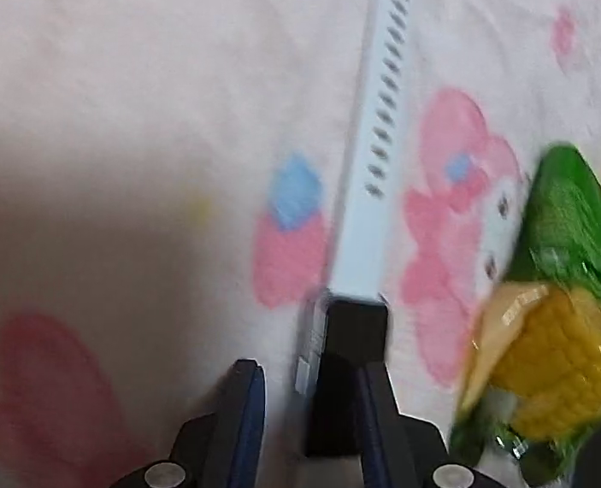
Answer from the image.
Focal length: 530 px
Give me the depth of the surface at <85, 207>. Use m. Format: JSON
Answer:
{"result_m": 0.089}
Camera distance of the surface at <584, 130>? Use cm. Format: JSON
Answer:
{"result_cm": 21.6}
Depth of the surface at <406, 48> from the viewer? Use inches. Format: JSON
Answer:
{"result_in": 5.5}
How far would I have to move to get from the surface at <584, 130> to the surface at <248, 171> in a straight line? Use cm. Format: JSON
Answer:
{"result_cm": 18.2}
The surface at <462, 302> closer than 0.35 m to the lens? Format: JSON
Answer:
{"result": true}
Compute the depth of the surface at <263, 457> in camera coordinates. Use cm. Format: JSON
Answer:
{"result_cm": 11.6}
